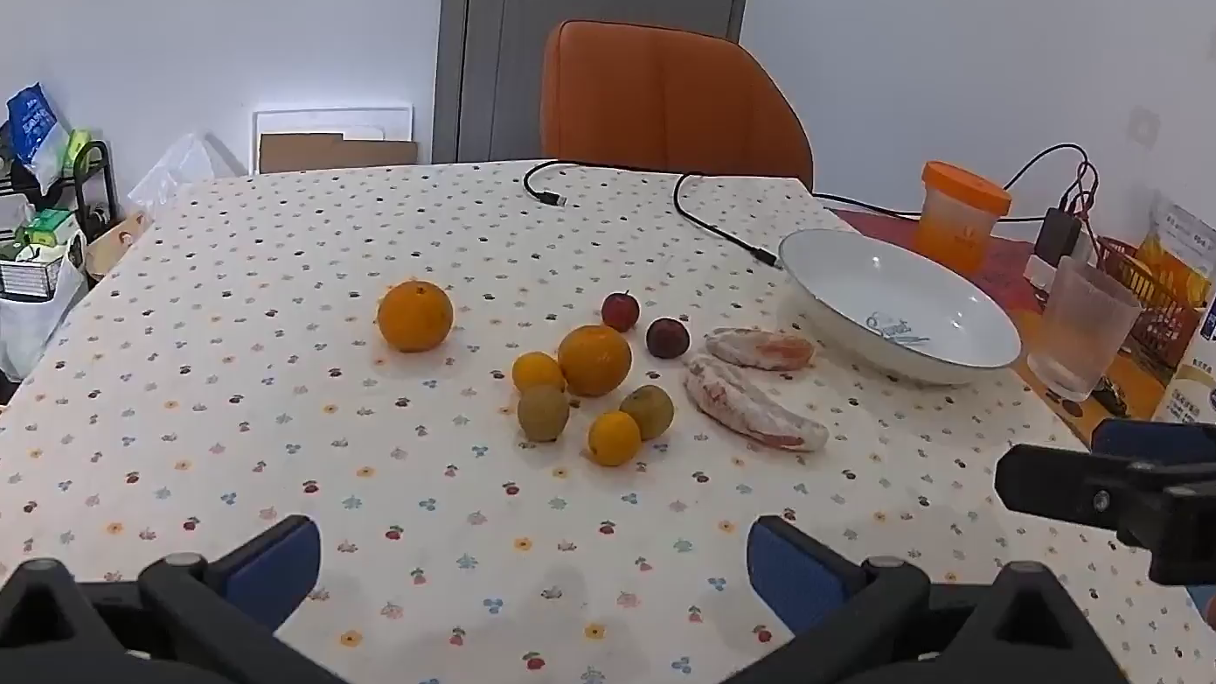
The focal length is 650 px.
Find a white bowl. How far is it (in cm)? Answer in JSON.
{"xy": [905, 314], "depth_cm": 47.4}
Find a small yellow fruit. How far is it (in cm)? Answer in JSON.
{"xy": [614, 440], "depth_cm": 29.9}
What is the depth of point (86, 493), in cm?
24.7
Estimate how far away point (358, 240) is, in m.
0.489
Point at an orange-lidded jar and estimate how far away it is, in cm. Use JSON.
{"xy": [963, 203], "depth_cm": 52.9}
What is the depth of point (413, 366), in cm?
36.0
